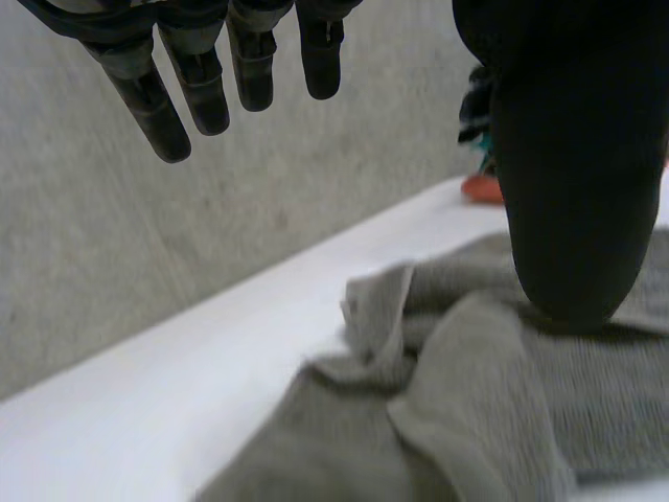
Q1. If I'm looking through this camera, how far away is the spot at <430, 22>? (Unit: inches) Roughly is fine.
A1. Approximately 35 in

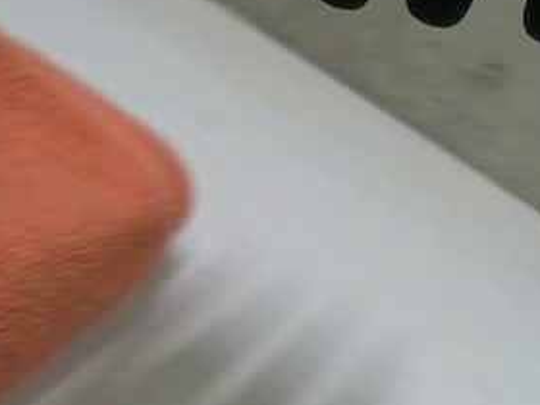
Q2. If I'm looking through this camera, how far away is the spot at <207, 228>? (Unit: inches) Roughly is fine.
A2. Approximately 13 in

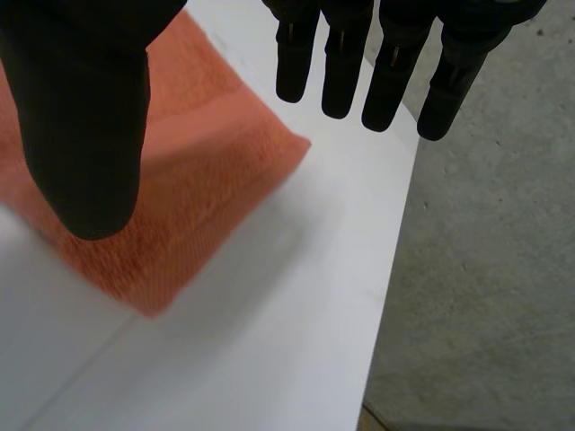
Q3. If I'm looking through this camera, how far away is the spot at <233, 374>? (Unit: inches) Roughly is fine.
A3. Approximately 6 in

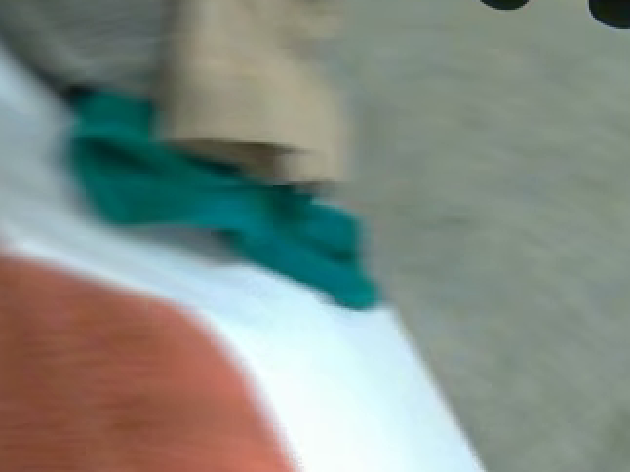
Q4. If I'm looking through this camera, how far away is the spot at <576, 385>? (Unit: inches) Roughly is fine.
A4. Approximately 25 in

